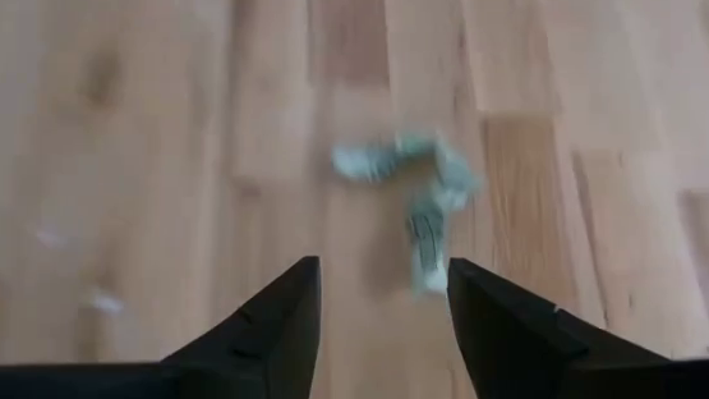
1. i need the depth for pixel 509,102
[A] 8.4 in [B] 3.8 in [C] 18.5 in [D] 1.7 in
[A]
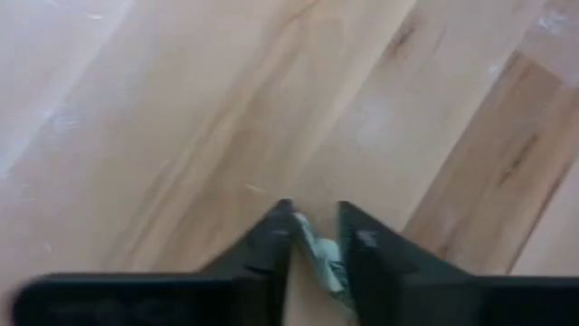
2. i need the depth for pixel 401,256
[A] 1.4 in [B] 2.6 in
[B]
